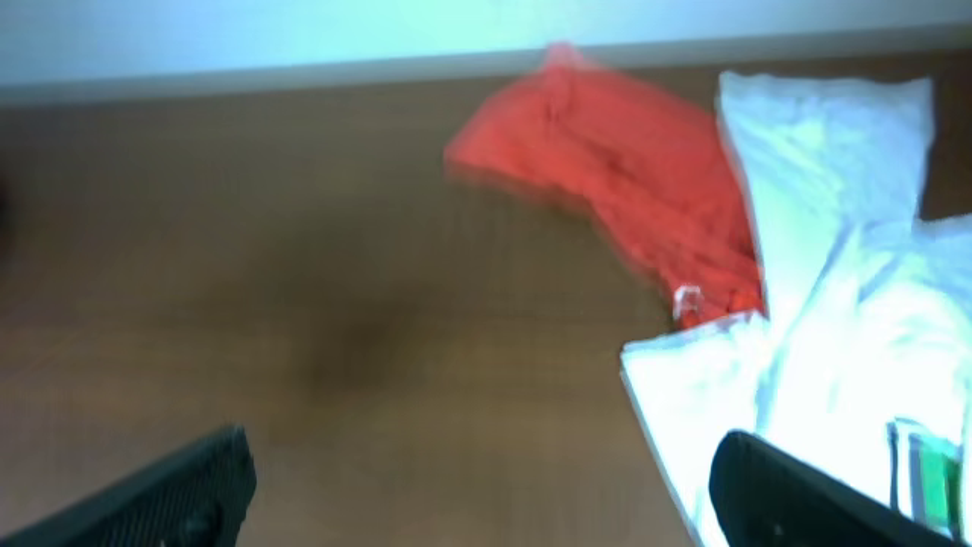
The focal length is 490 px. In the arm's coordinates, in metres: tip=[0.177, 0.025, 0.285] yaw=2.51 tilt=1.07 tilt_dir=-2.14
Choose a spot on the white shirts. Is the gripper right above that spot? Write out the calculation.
White shirts: at (836, 259)
Going straight down, the gripper lands: below the picture
Gap right in the picture ≈ 0.269 m
Gap up in the picture ≈ 0.229 m
Picture right, in the arm's axes = (cos(yaw), sin(yaw)) = (cos(2.51), sin(2.51)) = (-0.807, 0.590)
Picture up, in the arm's axes = (-sin(yaw), cos(yaw)) = (-0.590, -0.807)
Move = gap right * picture right + gap up * picture up = 0.269 * (-0.807, 0.590) + 0.229 * (-0.590, -0.807) = (-0.352, -0.026) m
Goal = tip + move = (0.177, 0.025) + (-0.352, -0.026) = (-0.175, -0.001) m
Distance to move = sqrt((-0.352)^2 + (-0.026)^2) = 0.353 m
Lined up (within 0.02 m)? 0.353 >= 0.02, so no
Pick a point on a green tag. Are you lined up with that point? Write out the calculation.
Green tag: at (912, 462)
Going straight down, the gripper lands: below the picture
Gap right in the picture ≈ 0.255 m
Gap up in the picture ≈ 0.066 m
Picture right, in the arm's axes = (cos(yaw), sin(yaw)) = (cos(2.51), sin(2.51)) = (-0.807, 0.590)
Picture up, in the arm's axes = (-sin(yaw), cos(yaw)) = (-0.590, -0.807)
Move = gap right * picture right + gap up * picture up = 0.255 * (-0.807, 0.590) + 0.066 * (-0.590, -0.807) = (-0.245, 0.097) m
Goal = tip + move = (0.177, 0.025) + (-0.245, 0.097) = (-0.068, 0.122) m
Distance to move = sqrt((-0.245)^2 + 0.097^2) = 0.264 m
Lined up (within 0.02 m)? 0.264 >= 0.02, so no
